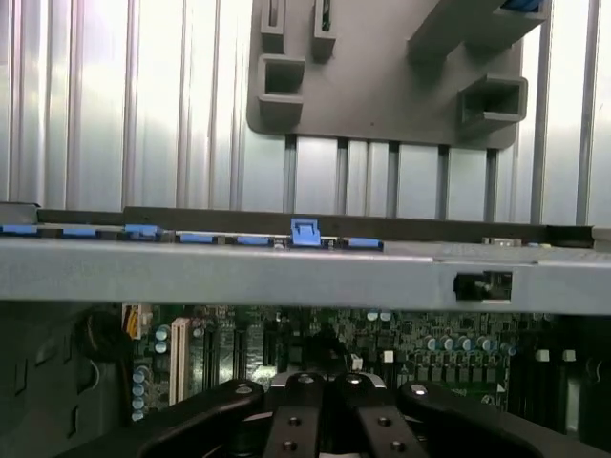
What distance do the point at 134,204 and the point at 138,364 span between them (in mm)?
114

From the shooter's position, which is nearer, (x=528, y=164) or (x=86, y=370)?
(x=86, y=370)

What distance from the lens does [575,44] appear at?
0.301 m

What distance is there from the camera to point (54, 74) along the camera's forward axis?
0.268 metres

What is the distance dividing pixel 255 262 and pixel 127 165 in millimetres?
205

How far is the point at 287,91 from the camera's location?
0.885 feet

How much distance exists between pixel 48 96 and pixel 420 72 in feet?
0.902

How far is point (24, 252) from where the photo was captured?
4.32 inches

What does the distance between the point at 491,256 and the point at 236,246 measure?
0.306ft

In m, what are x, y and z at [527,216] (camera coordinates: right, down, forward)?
(0.179, -0.014, 0.300)

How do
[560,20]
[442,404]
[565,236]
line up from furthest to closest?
[560,20]
[565,236]
[442,404]

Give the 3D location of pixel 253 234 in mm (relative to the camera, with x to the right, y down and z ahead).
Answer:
(-37, 1, 269)

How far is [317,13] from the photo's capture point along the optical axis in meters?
0.257

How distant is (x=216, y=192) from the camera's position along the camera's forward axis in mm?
280

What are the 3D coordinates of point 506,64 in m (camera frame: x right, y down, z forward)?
(0.157, -0.132, 0.290)

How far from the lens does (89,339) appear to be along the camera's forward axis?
197 mm

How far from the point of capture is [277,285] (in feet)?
0.379

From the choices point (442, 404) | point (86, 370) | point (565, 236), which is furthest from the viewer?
point (565, 236)

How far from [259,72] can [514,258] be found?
18.6 centimetres

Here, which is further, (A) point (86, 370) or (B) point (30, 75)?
(B) point (30, 75)

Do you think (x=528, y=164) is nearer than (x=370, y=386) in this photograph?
No

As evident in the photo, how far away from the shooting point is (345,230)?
0.271 metres

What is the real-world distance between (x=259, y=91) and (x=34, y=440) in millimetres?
219
